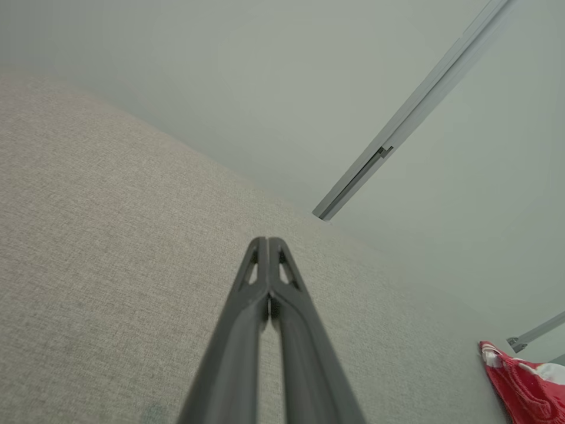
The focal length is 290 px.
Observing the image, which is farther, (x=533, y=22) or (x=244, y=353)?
(x=533, y=22)

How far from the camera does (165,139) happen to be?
41.9 centimetres

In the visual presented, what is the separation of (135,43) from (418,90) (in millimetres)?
616

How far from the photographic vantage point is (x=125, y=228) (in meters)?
0.237

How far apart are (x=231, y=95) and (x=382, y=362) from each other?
1.942 ft

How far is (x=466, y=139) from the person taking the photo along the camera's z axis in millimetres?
722

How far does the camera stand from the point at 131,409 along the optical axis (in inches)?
5.94

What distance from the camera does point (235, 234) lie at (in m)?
0.313

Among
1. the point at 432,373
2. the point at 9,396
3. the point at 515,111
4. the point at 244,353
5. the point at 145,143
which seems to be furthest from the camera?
the point at 515,111

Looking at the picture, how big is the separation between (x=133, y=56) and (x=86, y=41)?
97 mm

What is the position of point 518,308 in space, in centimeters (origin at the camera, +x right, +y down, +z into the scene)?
(86.6, 35.6, 103.8)

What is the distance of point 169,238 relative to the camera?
10.05 inches

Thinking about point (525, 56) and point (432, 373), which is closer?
point (432, 373)

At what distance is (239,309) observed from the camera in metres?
0.071

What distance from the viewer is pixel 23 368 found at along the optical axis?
0.138 m

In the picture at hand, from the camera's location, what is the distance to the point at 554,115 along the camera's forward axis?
68.5cm

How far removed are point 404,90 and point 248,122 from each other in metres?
0.358

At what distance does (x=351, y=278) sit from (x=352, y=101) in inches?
17.50

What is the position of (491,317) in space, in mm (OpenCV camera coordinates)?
(786, 396, 1067)

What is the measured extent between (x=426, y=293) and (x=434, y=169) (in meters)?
0.385

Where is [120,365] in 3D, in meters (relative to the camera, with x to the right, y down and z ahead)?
(-0.097, 0.092, 0.163)

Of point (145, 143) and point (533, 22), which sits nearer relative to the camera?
point (145, 143)

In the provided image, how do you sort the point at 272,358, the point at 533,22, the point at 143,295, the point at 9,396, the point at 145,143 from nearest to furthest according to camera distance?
the point at 9,396, the point at 143,295, the point at 272,358, the point at 145,143, the point at 533,22
